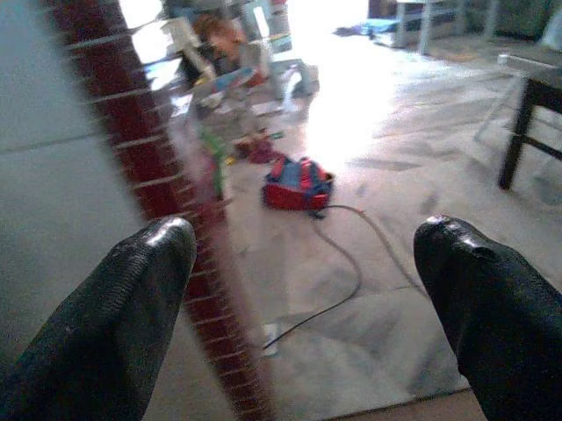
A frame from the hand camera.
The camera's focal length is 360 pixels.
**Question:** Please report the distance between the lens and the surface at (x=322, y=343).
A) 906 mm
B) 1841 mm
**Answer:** A

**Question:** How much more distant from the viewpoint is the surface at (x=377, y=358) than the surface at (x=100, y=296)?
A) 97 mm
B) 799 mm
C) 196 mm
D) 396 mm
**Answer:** B

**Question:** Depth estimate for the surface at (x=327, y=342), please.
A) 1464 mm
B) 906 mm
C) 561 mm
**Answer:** B

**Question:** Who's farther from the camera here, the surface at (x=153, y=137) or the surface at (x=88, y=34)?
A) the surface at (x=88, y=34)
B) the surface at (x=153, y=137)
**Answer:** B

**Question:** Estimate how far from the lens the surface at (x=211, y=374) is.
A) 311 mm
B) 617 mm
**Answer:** B

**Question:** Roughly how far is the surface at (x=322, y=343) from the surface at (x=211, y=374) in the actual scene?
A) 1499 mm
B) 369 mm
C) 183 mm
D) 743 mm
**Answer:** B

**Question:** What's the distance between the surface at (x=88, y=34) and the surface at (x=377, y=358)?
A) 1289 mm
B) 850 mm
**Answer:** B

